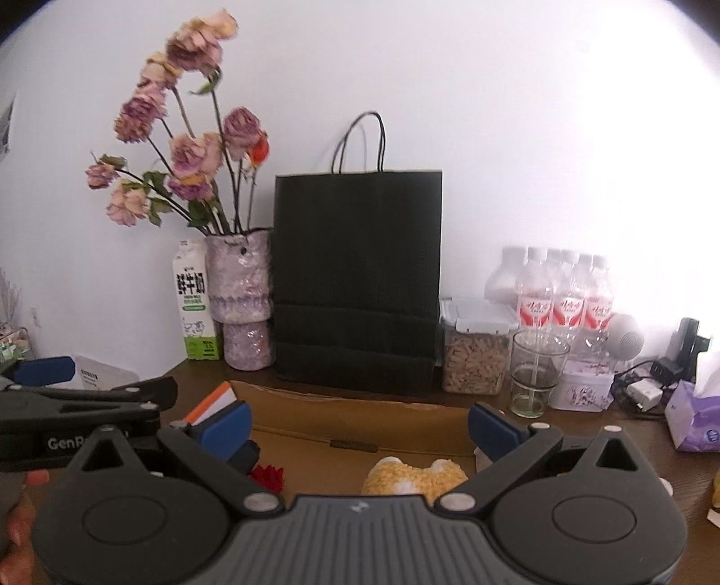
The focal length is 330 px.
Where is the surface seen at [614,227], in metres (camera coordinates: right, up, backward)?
(0.444, 0.170, -0.445)

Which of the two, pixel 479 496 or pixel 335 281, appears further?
pixel 335 281

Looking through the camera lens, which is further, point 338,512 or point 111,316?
point 111,316

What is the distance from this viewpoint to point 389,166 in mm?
510

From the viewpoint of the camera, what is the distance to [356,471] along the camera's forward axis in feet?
1.150

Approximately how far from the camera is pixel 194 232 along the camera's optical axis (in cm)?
63.6

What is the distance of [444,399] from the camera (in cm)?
49.3

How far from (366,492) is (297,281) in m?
0.332

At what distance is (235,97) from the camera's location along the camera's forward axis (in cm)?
51.2

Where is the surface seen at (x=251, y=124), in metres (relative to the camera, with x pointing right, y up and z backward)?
(-0.145, 0.265, -0.368)

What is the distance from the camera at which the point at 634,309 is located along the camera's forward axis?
477 millimetres

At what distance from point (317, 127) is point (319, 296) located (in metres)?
0.303

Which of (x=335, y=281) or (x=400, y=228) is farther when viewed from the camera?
(x=335, y=281)

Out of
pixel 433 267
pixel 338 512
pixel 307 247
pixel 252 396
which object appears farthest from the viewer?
pixel 307 247

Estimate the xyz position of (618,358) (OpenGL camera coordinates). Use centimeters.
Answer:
(45.6, -6.0, -46.4)

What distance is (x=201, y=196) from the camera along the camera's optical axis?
415mm

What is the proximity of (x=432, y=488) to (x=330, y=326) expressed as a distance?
30.6 cm

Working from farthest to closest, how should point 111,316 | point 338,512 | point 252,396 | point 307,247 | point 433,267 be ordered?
1. point 111,316
2. point 307,247
3. point 433,267
4. point 252,396
5. point 338,512

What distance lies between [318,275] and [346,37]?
1.463ft

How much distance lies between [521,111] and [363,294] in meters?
0.408

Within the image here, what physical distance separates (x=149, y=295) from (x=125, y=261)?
0.127 metres

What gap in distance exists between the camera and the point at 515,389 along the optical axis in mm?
452

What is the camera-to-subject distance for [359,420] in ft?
1.233
